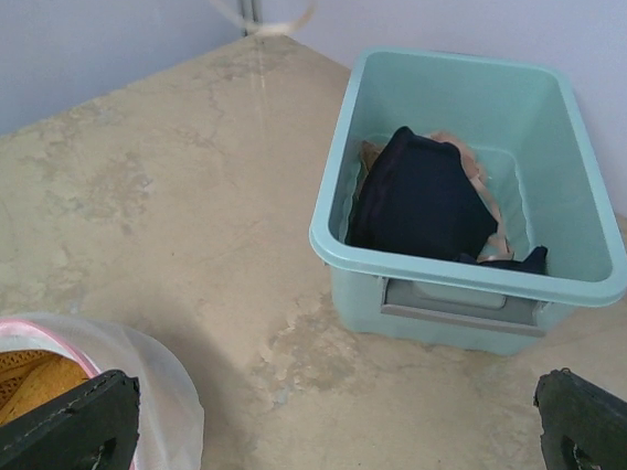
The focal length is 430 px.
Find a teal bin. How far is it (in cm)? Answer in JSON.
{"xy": [513, 110], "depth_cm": 47.6}
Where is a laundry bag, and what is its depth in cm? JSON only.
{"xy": [25, 366], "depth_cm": 31.4}
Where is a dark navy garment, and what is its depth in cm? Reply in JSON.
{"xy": [420, 206], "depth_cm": 42.1}
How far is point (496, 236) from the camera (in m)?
0.468
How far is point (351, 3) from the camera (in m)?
0.623
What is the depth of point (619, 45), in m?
0.418
